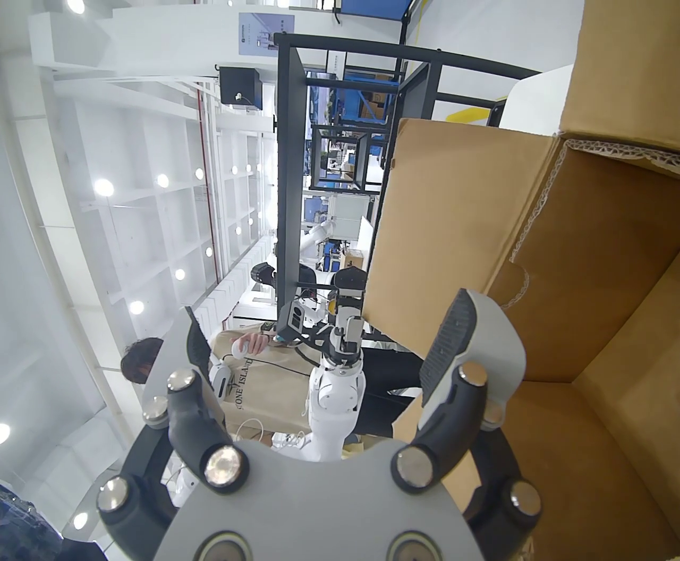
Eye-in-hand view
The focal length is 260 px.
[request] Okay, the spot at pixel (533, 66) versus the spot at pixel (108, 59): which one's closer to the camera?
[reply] spot at pixel (533, 66)
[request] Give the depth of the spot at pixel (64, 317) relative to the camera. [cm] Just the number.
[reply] 306.0
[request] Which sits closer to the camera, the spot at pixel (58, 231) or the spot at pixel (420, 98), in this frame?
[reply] spot at pixel (420, 98)
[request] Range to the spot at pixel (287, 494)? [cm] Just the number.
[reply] 5.4
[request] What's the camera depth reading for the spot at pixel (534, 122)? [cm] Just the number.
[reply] 35.4
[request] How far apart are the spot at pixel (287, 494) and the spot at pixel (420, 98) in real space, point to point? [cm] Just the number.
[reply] 77.9
